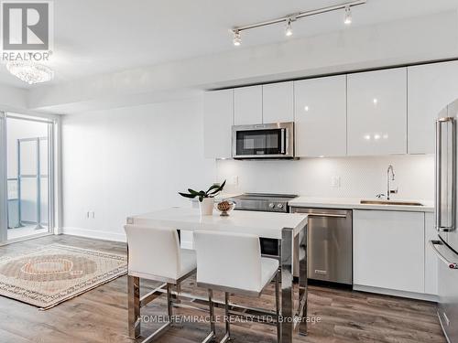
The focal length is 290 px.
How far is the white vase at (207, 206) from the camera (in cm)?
235.2
